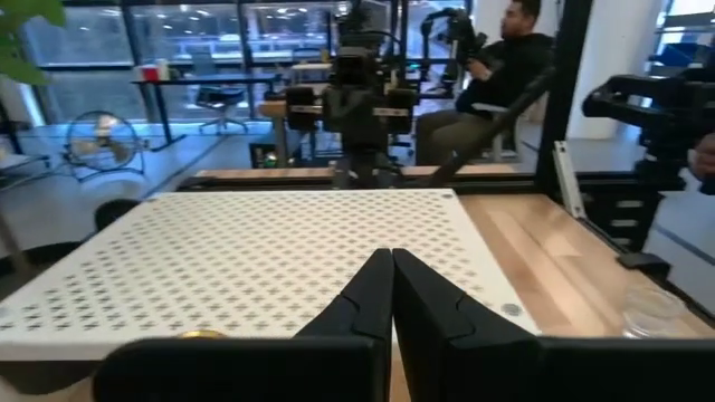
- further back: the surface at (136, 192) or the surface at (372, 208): surface at (136, 192)
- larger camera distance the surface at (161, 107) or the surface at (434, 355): surface at (161, 107)
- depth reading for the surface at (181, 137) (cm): 458
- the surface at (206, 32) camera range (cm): 414
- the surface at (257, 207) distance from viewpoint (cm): 37
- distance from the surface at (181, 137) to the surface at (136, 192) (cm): 167
